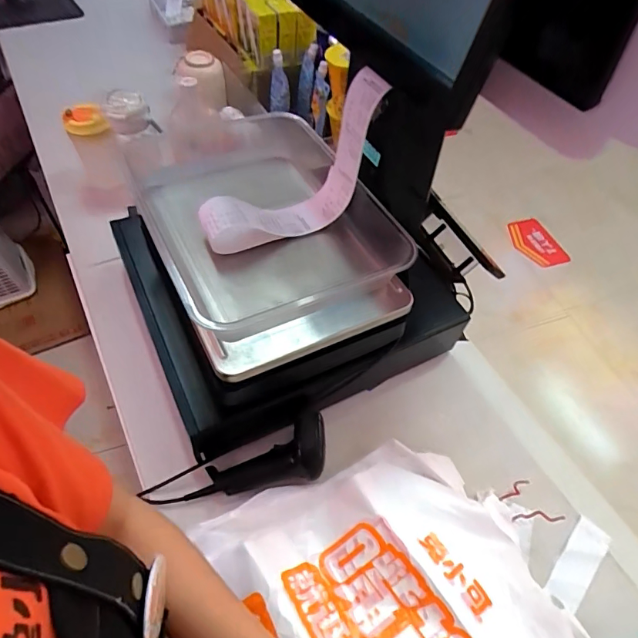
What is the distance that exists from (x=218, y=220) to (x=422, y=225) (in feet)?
1.20

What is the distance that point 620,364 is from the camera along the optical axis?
154.9 cm

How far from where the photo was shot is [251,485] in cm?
56.3

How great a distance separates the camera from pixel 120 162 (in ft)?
2.62

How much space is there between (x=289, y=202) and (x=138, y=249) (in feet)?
0.86

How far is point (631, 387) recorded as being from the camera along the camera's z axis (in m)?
1.52

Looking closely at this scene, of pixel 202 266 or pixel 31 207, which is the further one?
pixel 31 207

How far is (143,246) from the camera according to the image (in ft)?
2.30

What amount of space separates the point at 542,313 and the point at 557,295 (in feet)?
0.39

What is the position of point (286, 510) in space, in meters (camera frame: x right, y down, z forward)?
(-0.040, 0.234, 0.542)

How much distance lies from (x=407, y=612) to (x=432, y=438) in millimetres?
211

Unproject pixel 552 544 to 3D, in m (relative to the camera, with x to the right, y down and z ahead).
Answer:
(0.292, 0.281, 0.553)

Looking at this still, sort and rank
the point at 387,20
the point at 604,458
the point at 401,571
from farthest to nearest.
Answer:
the point at 604,458, the point at 387,20, the point at 401,571

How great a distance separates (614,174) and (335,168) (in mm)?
1752

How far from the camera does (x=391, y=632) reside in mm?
462

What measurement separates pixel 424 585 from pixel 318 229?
441mm

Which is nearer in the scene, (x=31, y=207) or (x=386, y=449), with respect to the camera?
(x=386, y=449)

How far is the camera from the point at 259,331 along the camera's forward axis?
491mm

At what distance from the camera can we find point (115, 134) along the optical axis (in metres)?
0.77

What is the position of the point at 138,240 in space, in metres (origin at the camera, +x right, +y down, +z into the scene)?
(-0.287, -0.125, 0.703)

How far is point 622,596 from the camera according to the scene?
539 millimetres

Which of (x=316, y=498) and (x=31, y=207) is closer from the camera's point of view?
(x=316, y=498)

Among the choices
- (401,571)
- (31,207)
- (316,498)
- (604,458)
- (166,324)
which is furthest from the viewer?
(31,207)
